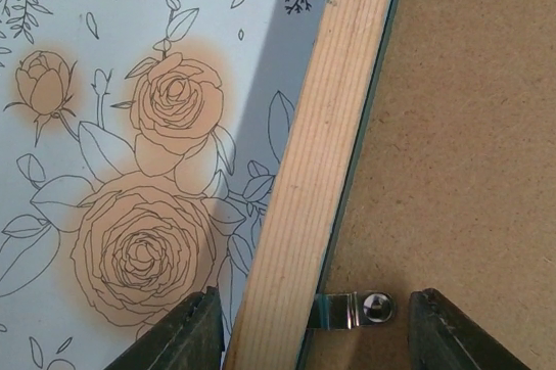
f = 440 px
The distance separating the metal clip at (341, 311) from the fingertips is 0.8 centimeters.
